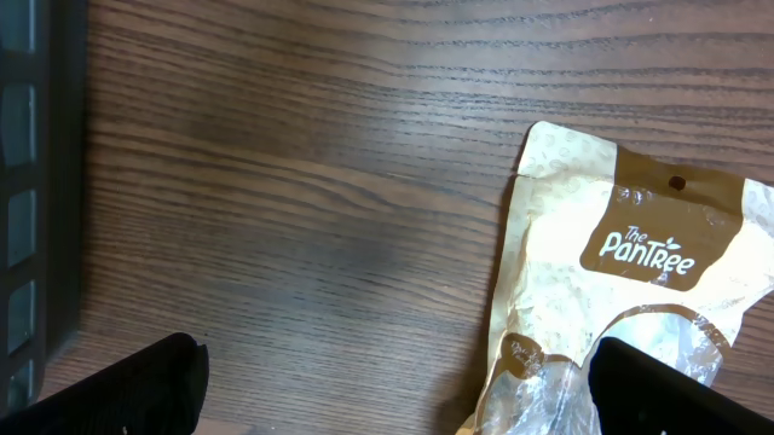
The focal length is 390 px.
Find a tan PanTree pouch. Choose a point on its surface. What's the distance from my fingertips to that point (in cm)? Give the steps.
Where the fingertips would meet: at (384, 357), depth ≈ 9.5 cm
Tan PanTree pouch: at (612, 301), depth ≈ 20.1 cm
Ahead = object depth - fingertip depth = 20.1 - 9.5 = 10.6 cm
Right of the fingertips ≈ 11.7 cm
Down from the fingertips ≈ 0.9 cm
Straight-line distance = sqrt(ahead^2 + right^2 + down^2) = sqrt(10.6^2 + 11.7^2 + 0.9^2) = 15.8 cm
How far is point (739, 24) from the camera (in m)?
0.180
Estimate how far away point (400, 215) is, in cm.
19.8
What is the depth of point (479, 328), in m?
0.218
